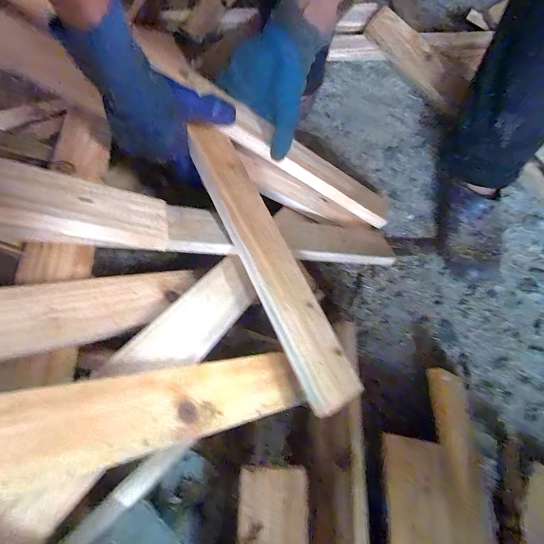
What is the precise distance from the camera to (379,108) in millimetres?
580

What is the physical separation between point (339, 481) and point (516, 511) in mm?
173

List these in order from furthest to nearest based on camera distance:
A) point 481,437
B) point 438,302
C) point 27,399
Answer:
1. point 438,302
2. point 481,437
3. point 27,399

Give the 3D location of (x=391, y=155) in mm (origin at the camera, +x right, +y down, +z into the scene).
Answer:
(205, -201, 538)

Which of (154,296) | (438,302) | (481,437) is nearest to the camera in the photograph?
(154,296)

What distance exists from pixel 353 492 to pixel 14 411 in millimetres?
288

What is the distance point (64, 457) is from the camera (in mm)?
175

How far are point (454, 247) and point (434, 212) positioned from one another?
6.7 centimetres

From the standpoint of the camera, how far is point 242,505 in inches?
11.53

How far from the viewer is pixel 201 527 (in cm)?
31.9

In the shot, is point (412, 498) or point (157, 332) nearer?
point (157, 332)

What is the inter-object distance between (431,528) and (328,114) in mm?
595

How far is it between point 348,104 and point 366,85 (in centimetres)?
5.9

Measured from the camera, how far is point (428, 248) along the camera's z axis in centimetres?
48.1

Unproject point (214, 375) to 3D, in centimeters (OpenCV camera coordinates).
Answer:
(-4.7, 8.5, 25.9)

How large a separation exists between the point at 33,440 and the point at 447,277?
0.50 meters

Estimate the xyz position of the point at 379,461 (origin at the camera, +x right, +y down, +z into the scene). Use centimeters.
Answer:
(11.7, 20.6, 34.0)

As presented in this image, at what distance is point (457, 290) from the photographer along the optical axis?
1.503 feet

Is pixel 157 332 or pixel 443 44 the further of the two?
pixel 443 44

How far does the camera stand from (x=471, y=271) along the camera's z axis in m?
0.46

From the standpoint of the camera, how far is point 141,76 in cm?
28.6

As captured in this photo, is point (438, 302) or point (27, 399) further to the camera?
point (438, 302)

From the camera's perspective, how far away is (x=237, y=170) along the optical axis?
0.36 m
